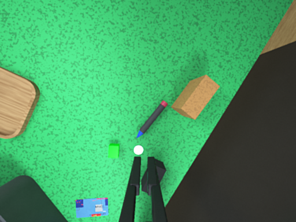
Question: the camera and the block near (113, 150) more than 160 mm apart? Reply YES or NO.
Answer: YES

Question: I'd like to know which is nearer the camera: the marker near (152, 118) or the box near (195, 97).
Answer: the box

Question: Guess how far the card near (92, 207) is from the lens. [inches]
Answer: around 12.2 in

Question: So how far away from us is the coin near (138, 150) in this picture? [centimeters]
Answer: around 30.8 cm

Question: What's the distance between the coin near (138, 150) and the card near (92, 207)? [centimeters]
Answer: around 20.6 cm

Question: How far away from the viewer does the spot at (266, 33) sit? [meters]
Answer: around 0.318 m

